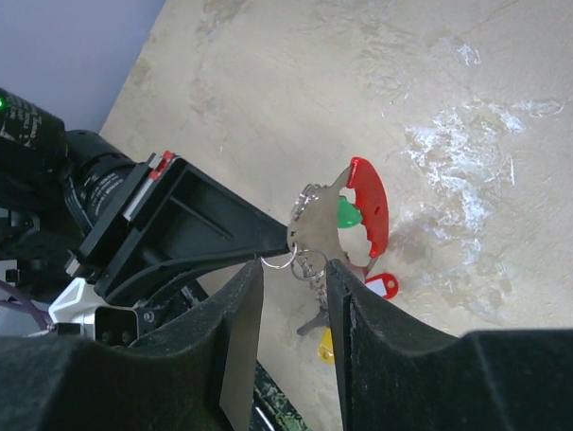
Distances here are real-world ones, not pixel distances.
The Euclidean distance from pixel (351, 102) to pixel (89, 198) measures 24.8 cm.
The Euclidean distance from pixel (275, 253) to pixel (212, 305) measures 12.6 cm.
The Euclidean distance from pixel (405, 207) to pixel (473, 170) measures 6.1 cm.
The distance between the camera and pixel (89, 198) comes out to 25.6 cm.
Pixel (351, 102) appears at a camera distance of 36.7 cm.
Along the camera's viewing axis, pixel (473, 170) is 29.0 cm out.
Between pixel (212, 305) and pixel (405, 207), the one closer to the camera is pixel (212, 305).
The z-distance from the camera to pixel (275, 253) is 22.0 cm.
